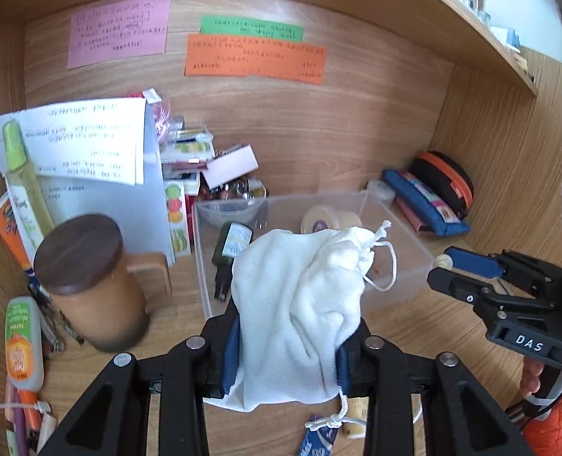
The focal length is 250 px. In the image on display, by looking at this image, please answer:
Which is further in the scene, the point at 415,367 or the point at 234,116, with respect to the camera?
the point at 234,116

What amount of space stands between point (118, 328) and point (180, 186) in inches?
6.47

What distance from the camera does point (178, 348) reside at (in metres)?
0.07

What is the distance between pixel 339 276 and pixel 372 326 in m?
0.23

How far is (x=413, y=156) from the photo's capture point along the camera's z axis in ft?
1.68

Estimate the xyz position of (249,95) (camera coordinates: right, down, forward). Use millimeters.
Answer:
(-47, -195, 331)

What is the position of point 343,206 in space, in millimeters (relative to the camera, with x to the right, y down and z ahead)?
(92, -31, 362)

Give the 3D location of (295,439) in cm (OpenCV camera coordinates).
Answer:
(1.1, 18.4, 16.1)

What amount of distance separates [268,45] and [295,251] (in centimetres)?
32.5

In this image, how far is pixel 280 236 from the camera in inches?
4.32

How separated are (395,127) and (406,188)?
128 millimetres

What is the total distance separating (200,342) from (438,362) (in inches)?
3.14

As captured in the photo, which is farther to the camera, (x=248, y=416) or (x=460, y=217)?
(x=460, y=217)

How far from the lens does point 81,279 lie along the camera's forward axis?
0.13 m

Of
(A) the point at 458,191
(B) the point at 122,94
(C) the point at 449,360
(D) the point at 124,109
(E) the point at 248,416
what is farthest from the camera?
(A) the point at 458,191

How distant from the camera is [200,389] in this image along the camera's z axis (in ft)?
0.21

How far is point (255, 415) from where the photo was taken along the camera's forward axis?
0.579ft

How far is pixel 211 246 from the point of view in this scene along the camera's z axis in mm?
334

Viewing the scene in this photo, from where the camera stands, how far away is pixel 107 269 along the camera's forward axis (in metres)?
0.15

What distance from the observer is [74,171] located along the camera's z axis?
164 millimetres

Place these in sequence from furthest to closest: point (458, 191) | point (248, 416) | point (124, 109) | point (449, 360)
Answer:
1. point (458, 191)
2. point (248, 416)
3. point (124, 109)
4. point (449, 360)

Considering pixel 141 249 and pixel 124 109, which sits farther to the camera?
pixel 141 249

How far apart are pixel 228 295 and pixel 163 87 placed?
0.29 m
